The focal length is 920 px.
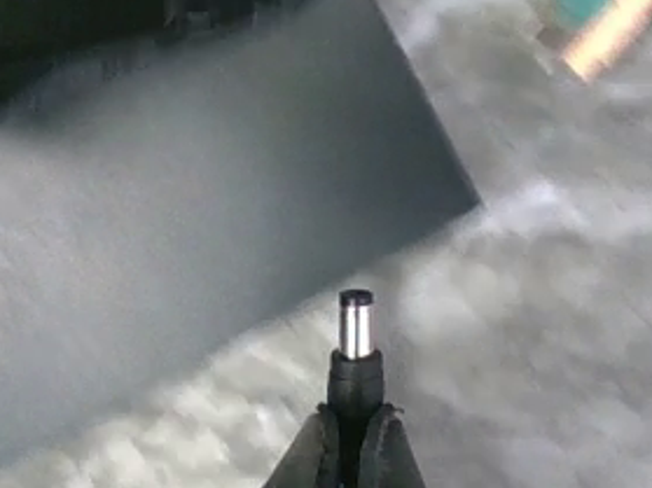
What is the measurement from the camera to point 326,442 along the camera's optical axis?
12.8 centimetres

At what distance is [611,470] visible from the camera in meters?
0.153

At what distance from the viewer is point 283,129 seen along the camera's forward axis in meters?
0.134

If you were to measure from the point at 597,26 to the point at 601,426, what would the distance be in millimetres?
66

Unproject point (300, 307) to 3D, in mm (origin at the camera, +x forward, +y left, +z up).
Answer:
(145, 4, -10)

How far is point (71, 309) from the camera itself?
0.143 m

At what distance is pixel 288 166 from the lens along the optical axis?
13.6 centimetres

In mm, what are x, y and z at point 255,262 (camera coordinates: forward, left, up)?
(141, 10, -3)

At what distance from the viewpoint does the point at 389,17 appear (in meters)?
0.138

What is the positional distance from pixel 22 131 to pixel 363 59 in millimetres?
49

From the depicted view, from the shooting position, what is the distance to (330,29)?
13.0cm

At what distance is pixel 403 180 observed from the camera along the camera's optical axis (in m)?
0.136

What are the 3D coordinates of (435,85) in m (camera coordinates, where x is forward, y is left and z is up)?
(0.139, -0.017, 0.024)

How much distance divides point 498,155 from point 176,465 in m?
0.075

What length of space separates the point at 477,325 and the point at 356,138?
3.7cm

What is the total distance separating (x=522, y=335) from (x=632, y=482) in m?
0.034

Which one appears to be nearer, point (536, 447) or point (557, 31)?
point (557, 31)

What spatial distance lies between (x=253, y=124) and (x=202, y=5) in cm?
3.6

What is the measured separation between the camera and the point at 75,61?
97 mm
